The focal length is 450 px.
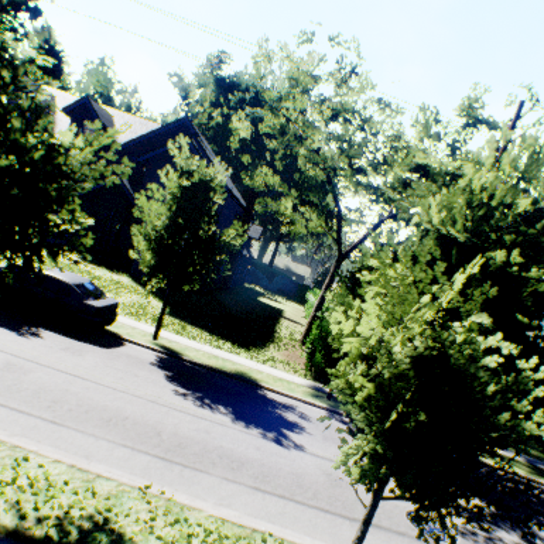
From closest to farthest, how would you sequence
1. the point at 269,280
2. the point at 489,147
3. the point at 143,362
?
the point at 489,147
the point at 143,362
the point at 269,280

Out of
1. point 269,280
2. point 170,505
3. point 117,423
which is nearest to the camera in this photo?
point 170,505

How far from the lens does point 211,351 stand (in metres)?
18.5

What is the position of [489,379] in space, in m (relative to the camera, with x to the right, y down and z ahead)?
(1.94, 0.97, 3.92)

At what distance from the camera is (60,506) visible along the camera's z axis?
19.3 ft

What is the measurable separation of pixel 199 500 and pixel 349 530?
2925 millimetres

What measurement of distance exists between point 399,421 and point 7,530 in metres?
4.93

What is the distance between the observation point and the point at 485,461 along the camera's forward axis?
1531 centimetres

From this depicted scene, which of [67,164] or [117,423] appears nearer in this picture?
[67,164]

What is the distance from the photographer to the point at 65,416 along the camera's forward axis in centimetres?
892

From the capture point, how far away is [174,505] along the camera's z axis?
6.76m

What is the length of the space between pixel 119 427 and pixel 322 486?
4.58 metres

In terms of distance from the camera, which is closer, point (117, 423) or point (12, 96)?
point (12, 96)

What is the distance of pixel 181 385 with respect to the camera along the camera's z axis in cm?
1322

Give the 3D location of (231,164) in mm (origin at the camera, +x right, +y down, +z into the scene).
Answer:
(-6724, -17036, 77882)

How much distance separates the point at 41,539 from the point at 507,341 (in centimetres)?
596

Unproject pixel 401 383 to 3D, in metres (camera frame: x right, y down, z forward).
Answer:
(1.49, 1.29, 5.04)

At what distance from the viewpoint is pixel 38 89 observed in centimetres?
727

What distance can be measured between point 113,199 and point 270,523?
2916 cm

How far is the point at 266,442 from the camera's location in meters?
10.8

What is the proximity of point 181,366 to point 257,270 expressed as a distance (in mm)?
50545

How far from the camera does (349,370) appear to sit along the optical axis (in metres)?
5.13

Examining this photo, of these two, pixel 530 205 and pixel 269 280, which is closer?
pixel 530 205
